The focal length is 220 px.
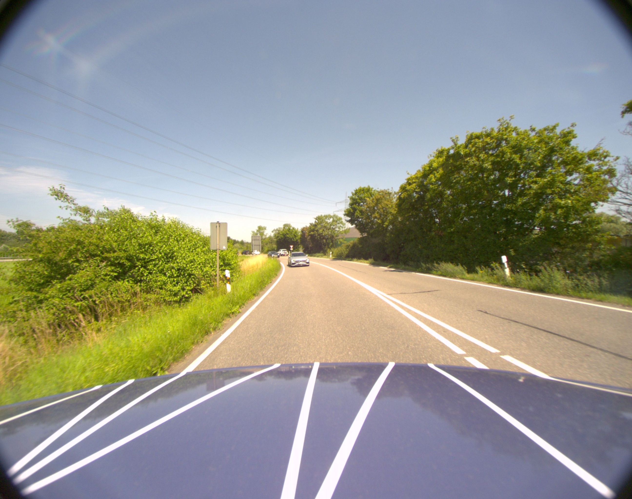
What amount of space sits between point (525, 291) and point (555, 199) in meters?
4.40

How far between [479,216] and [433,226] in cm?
438

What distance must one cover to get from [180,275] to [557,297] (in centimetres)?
1150

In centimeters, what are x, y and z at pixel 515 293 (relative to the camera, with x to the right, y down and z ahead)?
(626, 132, 700)

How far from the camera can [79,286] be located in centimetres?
489

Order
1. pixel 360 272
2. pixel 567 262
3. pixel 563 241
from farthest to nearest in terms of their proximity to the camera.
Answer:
pixel 360 272
pixel 563 241
pixel 567 262

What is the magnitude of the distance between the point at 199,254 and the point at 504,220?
43.5ft

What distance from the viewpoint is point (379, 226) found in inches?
899

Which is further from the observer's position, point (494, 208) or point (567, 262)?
point (494, 208)

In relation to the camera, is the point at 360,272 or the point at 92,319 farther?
the point at 360,272

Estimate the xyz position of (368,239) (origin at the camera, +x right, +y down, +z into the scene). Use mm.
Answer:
(6103, -1484, 26645)

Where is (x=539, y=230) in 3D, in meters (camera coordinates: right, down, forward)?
(8.53, -0.83, 8.53)

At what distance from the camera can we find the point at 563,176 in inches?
344

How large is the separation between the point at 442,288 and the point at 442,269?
261cm

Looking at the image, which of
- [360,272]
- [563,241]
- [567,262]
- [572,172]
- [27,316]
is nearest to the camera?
[27,316]

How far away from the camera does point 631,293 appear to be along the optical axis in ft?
19.2

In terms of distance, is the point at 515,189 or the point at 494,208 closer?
the point at 515,189

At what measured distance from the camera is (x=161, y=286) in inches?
270

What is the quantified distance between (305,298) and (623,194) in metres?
10.7

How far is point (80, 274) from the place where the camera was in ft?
17.4

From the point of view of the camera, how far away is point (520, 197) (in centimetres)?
936

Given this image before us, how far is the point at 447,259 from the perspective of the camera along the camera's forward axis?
43.5 ft

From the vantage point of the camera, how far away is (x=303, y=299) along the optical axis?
7.62 meters
